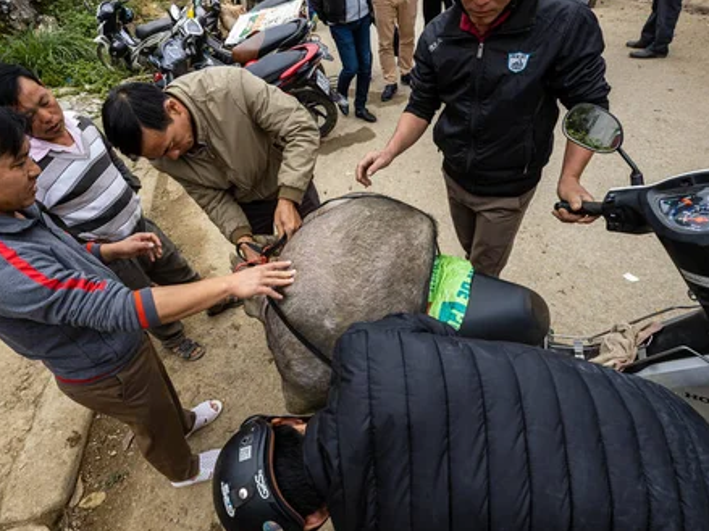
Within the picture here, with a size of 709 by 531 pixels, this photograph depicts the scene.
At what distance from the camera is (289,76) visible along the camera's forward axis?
387 centimetres

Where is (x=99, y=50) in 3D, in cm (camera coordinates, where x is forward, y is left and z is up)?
(583, 338, 284)

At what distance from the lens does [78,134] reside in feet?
6.80

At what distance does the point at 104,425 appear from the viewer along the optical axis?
248 centimetres

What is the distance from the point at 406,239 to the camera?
1.11m

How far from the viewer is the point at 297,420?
119cm

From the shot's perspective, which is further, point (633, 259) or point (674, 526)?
point (633, 259)

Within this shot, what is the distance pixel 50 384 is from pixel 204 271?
3.86 feet

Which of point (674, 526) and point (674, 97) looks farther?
point (674, 97)

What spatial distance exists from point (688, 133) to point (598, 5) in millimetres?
3657

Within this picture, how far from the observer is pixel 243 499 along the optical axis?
1.03m

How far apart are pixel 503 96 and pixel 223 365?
2034 millimetres

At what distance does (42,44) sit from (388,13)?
5.25 m

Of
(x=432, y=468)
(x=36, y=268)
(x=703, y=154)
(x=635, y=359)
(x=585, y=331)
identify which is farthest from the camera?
(x=703, y=154)

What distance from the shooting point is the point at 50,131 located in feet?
6.30

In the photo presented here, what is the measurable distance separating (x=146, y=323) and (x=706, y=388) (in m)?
1.69

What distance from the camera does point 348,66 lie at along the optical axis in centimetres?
457

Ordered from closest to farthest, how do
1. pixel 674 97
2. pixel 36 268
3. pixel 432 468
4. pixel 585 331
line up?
1. pixel 432 468
2. pixel 36 268
3. pixel 585 331
4. pixel 674 97

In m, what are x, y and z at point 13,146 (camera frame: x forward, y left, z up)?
(1.23, 0.96, 0.34)

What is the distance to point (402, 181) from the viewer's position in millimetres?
3892

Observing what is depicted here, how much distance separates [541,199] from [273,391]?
7.53 ft

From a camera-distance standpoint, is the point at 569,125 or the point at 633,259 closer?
the point at 569,125

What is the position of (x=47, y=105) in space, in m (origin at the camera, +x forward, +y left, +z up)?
(1.88, 1.32, 0.69)
